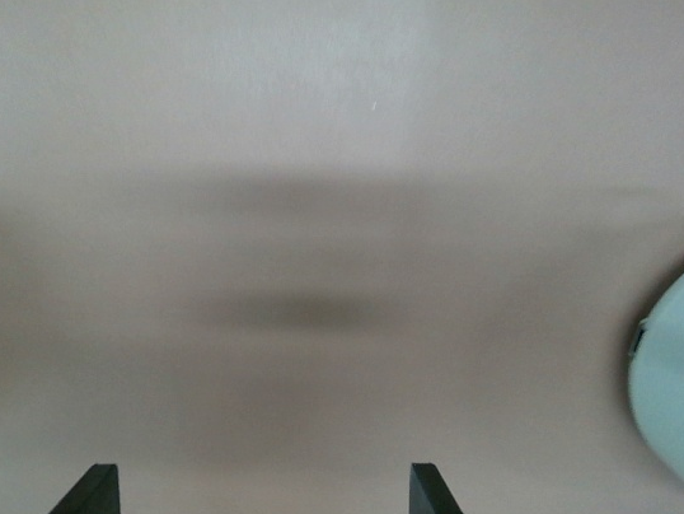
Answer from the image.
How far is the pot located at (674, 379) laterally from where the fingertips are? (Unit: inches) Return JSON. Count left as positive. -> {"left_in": -11.3}
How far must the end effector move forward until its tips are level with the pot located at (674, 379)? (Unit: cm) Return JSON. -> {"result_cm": 19.4}
